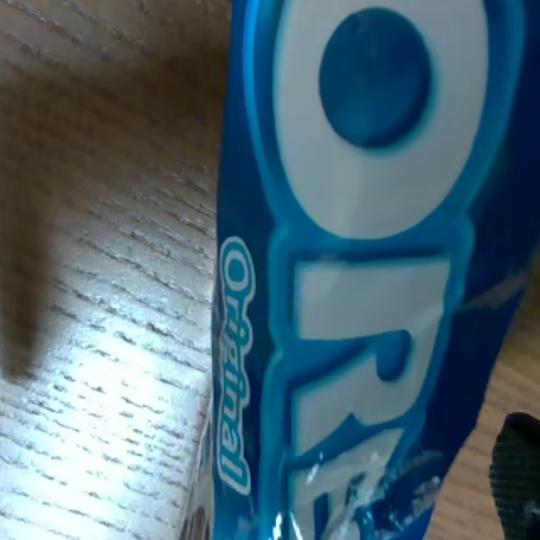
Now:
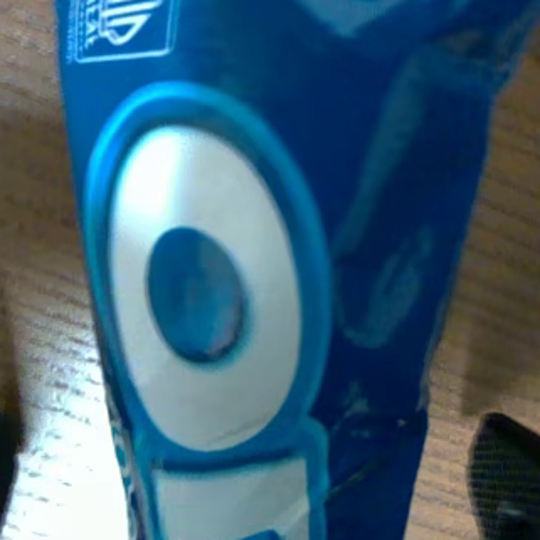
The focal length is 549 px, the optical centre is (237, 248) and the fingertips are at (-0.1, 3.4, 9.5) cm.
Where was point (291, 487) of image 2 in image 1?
[433, 287]
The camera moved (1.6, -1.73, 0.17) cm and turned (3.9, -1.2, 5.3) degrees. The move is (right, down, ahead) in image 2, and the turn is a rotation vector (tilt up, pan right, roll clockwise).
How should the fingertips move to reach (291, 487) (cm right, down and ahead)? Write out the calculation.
Match in image 1: (433, 287)
Lens distortion: small
Without the rotation = (433, 287) rotated by (-3.9, 1.2, -5.3) degrees = (452, 306)
Parallax in y = 306 - 487 = -181 px
Pixels from centre = 306 - 248 = 58 px
Depth = (focal length * move down - pixels from centre * move ahead) / parallax = (549 * (-1.73) - 58 * 0.17) / (-181) = (-949.77 - 9.86) / (-181) = -959.63 / (-181) = 5.3 cm
Right of the camera = (x - centre x) * depth / focal length = (291 - 237) * 5.3 / 549 = 0.5 cm
Down from the camera = (y - centre y) * depth / focal length = (487 - 248) * 5.3 / 549 = 2.3 cm
From the fingertips = (right, down, depth) - fingertips = (0.5, 2.3, 5.3) - (-0.1, 3.4, 9.5) = (0.6, -1.1, -4.2) cm
Would closing now pinch that exact spot? no
